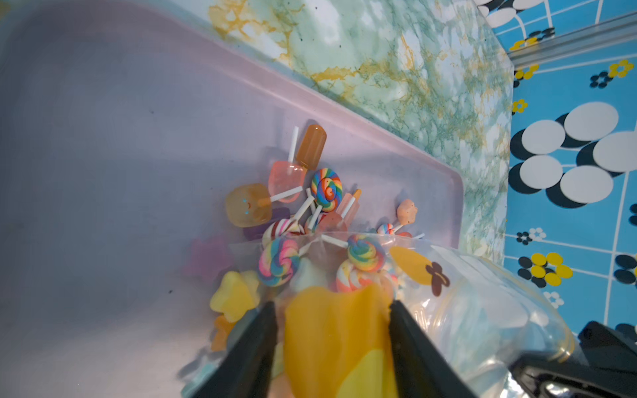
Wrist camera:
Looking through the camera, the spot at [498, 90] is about 46.3 cm away.
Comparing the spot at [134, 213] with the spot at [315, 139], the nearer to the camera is the spot at [134, 213].
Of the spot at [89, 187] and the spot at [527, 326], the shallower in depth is the spot at [89, 187].
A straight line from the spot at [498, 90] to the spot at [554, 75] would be 21.4 cm long.
